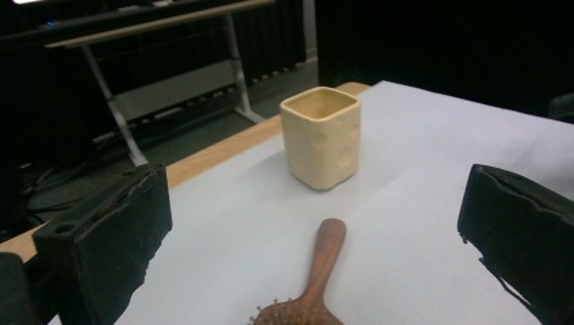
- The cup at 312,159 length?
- 13.8 cm
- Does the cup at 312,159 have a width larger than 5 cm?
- yep
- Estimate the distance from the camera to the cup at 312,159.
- 36.5 cm
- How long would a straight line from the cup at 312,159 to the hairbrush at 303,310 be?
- 17.6 cm
